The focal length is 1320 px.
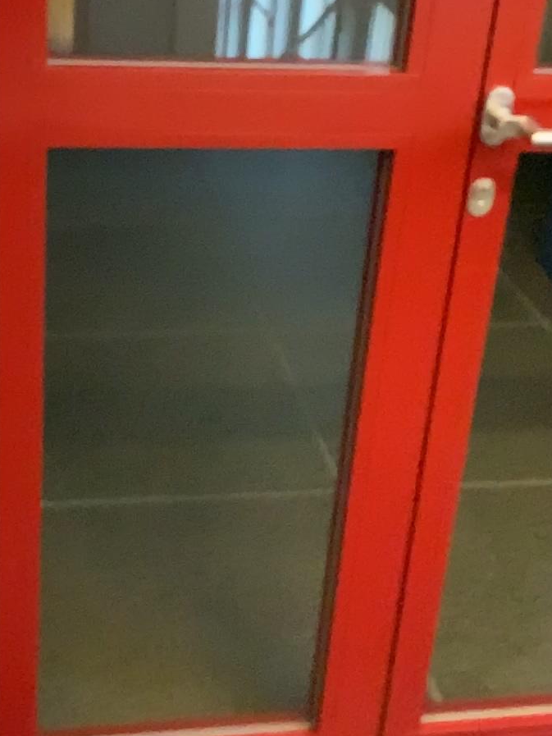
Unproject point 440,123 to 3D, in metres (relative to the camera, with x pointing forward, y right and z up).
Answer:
(1.50, 0.19, 0.28)

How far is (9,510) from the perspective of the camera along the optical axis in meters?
1.71

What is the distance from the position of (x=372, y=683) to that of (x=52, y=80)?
99 cm

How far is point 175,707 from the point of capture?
2.13 meters

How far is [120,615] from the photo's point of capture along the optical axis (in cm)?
231

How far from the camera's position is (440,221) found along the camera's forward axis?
1588 millimetres

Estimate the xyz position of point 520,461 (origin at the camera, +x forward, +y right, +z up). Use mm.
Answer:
(2855, 518, -197)

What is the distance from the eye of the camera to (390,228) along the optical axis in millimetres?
1603

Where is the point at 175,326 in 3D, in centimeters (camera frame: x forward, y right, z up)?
(323, -25, 10)

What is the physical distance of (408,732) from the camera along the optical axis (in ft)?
6.55

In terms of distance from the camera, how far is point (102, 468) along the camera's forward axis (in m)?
2.68

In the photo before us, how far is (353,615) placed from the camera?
186cm

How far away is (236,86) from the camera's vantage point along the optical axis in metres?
1.44
